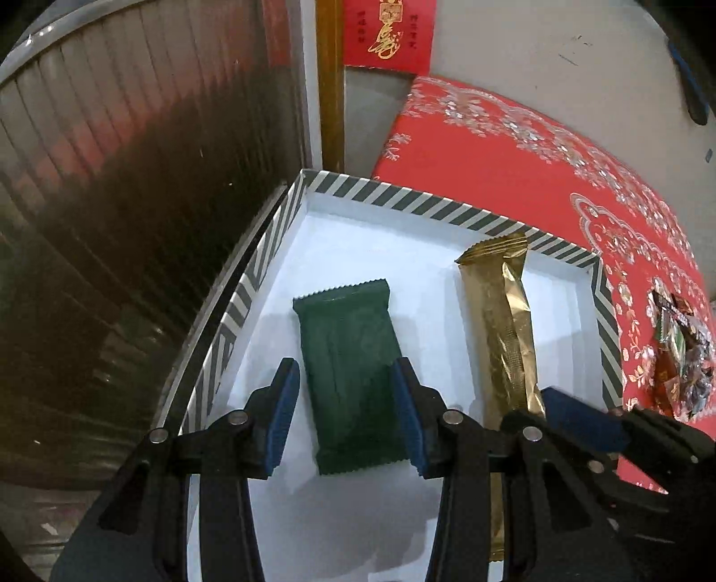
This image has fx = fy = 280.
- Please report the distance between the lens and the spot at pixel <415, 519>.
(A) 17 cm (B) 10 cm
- B
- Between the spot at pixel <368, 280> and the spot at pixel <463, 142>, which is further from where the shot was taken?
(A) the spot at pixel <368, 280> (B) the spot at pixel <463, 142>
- B
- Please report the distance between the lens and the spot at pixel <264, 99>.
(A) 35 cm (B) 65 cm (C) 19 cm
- A
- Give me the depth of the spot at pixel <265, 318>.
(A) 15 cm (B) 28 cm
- A
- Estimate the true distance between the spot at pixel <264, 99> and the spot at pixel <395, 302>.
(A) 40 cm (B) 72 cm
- A
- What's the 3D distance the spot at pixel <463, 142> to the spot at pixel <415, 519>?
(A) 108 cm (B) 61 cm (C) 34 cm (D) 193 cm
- C
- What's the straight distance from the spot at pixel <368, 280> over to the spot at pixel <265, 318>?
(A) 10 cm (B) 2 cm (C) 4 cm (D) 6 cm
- D
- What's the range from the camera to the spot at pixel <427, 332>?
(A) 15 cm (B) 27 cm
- A
